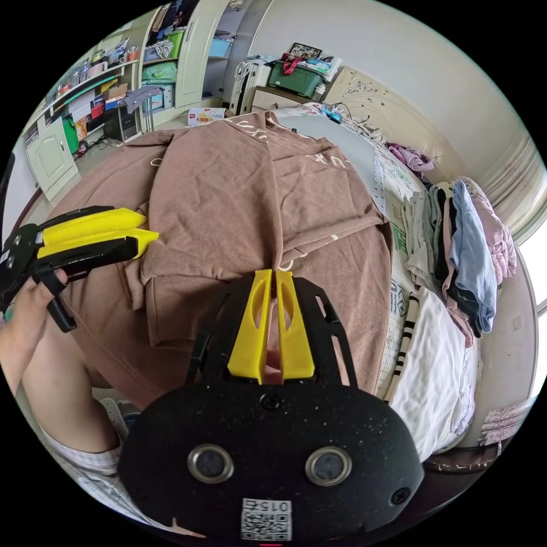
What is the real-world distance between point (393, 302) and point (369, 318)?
0.346 feet

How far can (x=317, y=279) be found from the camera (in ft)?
0.732

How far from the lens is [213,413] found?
39 mm

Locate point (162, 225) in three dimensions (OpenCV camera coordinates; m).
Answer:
(-0.131, -0.056, 0.161)

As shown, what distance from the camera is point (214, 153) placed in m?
0.272

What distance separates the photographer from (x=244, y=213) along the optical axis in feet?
0.717

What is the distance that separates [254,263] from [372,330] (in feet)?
0.695

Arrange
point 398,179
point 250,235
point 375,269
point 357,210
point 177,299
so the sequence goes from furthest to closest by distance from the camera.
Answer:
point 398,179
point 357,210
point 375,269
point 250,235
point 177,299

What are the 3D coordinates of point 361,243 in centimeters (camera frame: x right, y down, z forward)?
(17.2, -5.8, 28.8)

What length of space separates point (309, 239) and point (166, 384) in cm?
24.7

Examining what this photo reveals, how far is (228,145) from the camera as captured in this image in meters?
0.300

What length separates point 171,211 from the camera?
0.173 meters

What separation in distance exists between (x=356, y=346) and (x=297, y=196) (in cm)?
26.8

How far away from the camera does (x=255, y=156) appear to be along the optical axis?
0.974 ft

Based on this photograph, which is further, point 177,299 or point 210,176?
point 210,176

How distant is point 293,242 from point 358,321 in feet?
0.502

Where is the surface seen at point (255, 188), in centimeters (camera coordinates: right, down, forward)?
(-2.9, -13.8, 24.4)

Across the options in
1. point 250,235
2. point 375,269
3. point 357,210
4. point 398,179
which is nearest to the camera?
point 250,235

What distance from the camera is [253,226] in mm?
215

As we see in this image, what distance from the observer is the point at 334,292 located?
223 millimetres

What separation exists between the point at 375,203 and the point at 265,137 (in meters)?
0.345

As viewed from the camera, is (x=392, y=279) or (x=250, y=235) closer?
(x=250, y=235)

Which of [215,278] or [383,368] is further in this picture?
[383,368]
